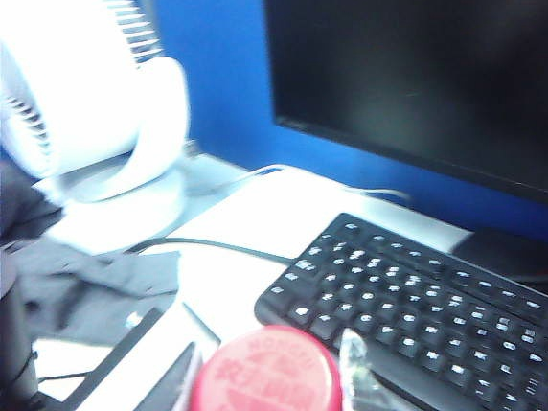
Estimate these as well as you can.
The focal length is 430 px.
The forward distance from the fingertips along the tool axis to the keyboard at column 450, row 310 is 189mm.
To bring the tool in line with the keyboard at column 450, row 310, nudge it right.
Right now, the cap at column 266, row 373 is 8mm from the gripper tips.
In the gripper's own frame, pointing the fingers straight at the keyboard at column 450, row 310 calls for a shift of 118mm right and 196mm down.
